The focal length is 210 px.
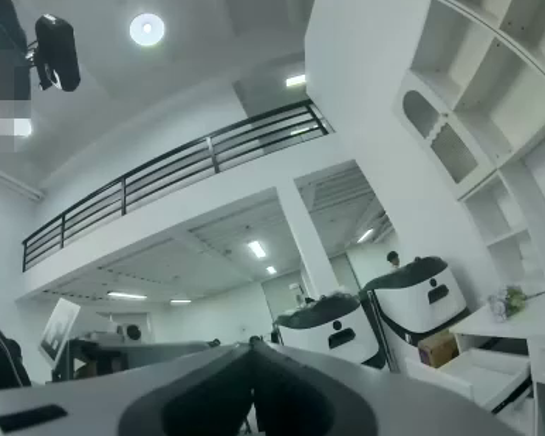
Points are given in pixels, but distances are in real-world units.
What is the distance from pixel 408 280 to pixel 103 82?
15.428ft

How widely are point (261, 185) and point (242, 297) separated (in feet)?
14.043

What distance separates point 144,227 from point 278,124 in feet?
7.667

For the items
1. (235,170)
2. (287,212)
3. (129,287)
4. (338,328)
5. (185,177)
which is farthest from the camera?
(129,287)

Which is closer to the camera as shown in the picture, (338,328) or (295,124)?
(338,328)

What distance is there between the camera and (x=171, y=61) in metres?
2.937

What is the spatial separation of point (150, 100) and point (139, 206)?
203.1 cm

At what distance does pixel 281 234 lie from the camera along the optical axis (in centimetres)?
434.0

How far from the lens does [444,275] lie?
1.137 metres

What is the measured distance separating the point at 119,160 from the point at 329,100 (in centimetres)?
348.7

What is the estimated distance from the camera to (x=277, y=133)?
2.978 m

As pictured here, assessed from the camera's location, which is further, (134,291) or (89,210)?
(134,291)

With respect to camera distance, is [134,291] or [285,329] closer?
[285,329]

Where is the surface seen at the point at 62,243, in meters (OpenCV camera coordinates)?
(-3.754, 0.361, 2.813)

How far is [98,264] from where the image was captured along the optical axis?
2.534 meters

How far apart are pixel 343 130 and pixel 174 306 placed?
6.253 metres

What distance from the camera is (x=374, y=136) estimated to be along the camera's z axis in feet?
6.125

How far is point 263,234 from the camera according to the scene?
13.398 ft

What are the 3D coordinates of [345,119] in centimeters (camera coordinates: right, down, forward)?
(81.2, -110.5, 226.9)

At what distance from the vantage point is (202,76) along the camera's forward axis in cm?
337.5

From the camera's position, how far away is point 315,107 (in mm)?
3016

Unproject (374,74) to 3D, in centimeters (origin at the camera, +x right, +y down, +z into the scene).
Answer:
(81.2, -114.1, 147.7)

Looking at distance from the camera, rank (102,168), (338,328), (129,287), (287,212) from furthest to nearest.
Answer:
(129,287)
(102,168)
(287,212)
(338,328)
